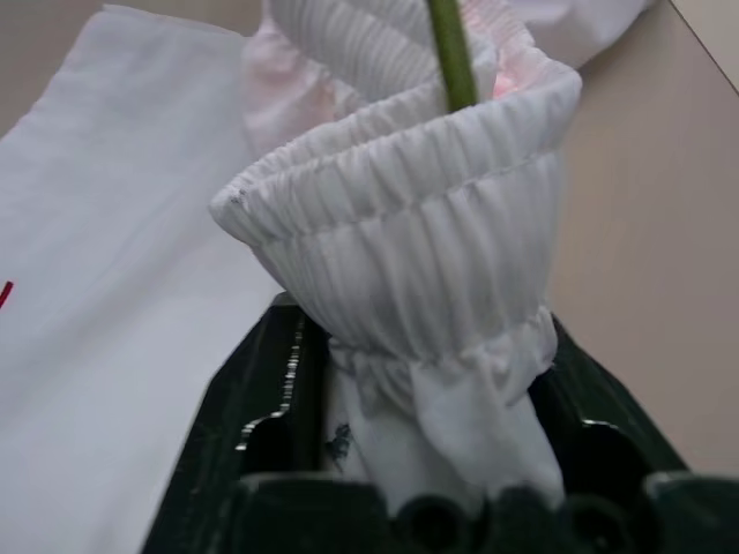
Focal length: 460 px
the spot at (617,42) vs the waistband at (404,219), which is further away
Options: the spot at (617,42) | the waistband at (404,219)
the spot at (617,42)
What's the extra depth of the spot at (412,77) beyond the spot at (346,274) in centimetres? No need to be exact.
2 cm.
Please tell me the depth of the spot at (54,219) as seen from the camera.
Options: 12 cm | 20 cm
20 cm
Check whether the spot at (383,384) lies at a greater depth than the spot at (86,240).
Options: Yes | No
No
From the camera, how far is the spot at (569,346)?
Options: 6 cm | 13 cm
6 cm
